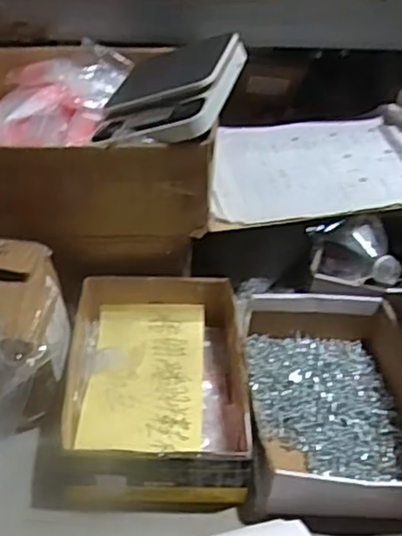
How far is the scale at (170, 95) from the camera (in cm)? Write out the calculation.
Endpoints: (98, 123), (240, 74)
Real size ≈ 16.6 cm
Apparent size = √((240 − 98)² + (123 − 74)²) = 150 px
Focal length ≈ 650 px
Distance from the camera = focal length × real size ÷ apparent size = 650 × 16.6 ÷ 150 = 71.9 cm
